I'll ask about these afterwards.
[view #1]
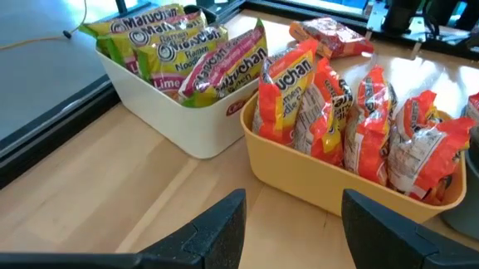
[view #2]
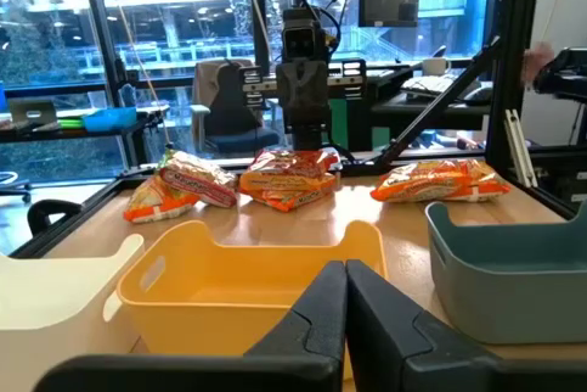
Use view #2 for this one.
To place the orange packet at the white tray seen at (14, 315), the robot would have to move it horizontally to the left in the image.
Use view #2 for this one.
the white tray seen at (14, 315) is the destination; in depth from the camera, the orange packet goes closer
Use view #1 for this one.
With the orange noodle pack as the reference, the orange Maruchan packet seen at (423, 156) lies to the right in the picture.
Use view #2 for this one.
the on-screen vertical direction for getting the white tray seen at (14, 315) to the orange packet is up
